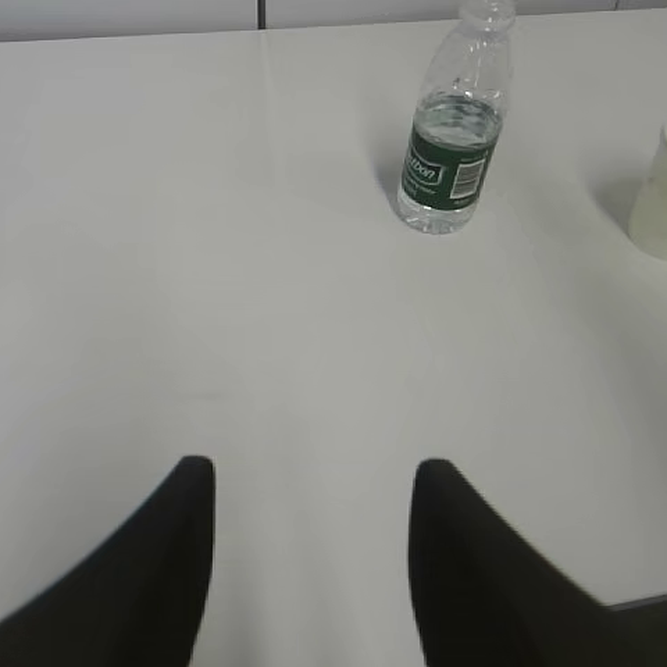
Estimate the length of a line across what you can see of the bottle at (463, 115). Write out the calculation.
Physical size ≈ 5.6 cm
Endpoints: (418, 103), (502, 126)
Size in pixels = √((502 − 418)² + (126 − 103)²) = 87 px
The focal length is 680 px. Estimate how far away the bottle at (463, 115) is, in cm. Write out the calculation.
Distance from the camera = focal length × physical size ÷ size in pixels = 680 × 5.6 ÷ 87 = 43.8 cm
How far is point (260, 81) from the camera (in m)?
0.665
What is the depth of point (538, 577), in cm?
8.3
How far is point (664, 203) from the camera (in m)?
0.464
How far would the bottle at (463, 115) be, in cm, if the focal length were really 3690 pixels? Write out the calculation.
Distance from the camera = focal length × physical size ÷ size in pixels = 3690 × 5.6 ÷ 87 = 237.5 cm
